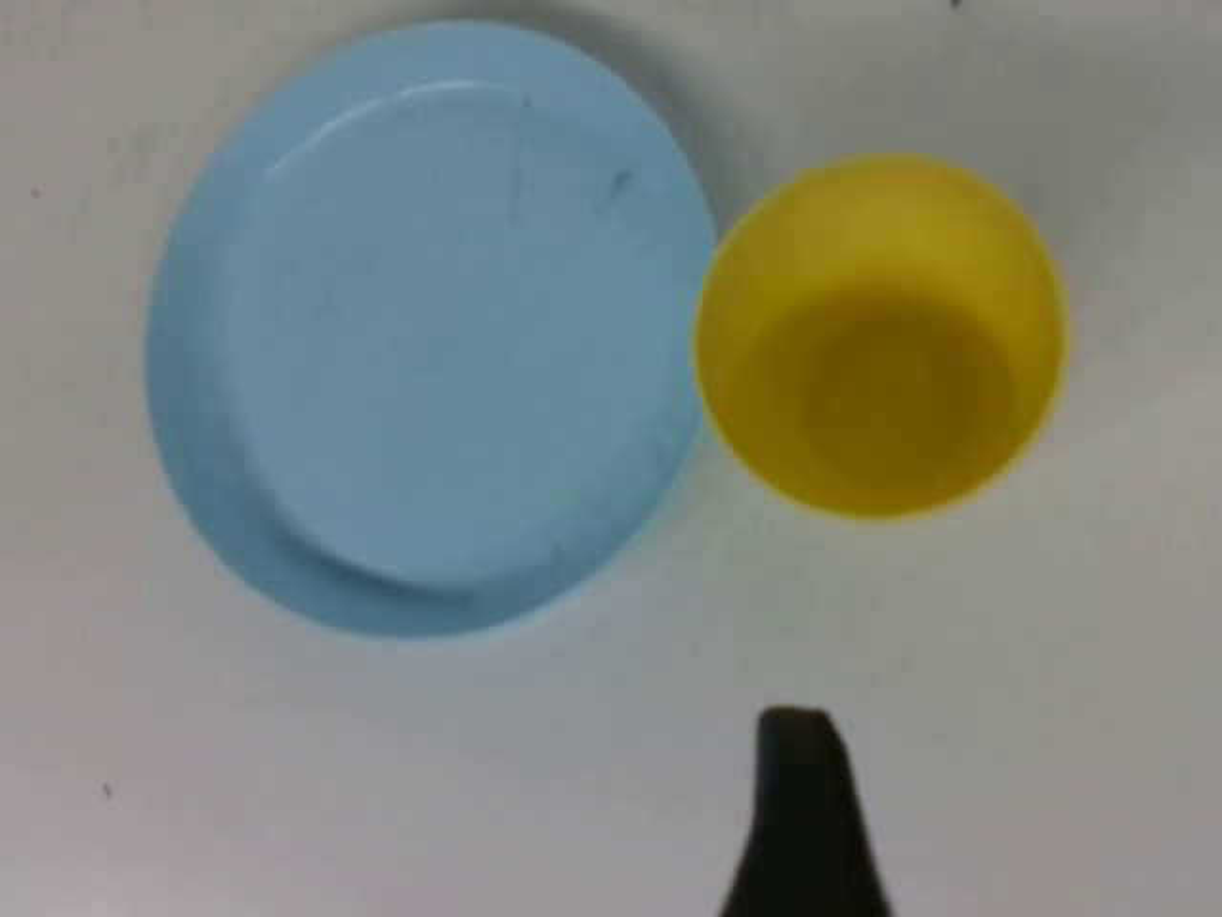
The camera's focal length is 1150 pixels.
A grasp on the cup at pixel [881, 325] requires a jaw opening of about 0.086 meters.
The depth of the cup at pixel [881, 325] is 0.320 meters.
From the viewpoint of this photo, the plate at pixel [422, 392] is 0.361 meters away.
